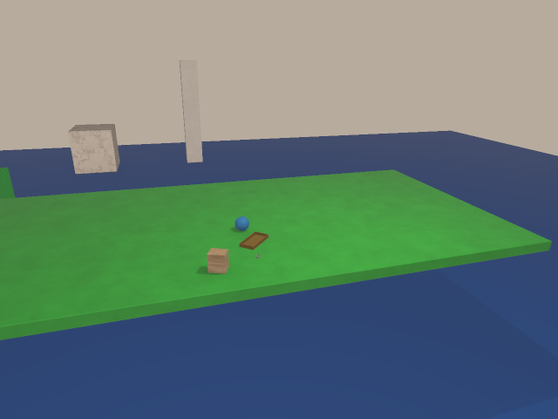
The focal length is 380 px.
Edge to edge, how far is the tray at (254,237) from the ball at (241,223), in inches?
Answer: 1.1
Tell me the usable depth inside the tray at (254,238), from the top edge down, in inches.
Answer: 0.3
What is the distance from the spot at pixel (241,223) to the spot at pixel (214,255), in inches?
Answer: 8.7
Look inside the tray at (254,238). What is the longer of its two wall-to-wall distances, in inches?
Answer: 3.1
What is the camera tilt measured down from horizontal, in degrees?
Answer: 21
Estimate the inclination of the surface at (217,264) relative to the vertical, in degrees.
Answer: 0
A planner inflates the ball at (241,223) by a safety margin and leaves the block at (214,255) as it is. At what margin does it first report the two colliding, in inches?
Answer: 7.4
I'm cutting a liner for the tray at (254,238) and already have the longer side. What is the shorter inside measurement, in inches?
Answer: 1.5
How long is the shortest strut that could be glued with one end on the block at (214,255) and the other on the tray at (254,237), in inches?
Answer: 4.0
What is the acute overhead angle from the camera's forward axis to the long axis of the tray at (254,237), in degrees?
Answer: 26
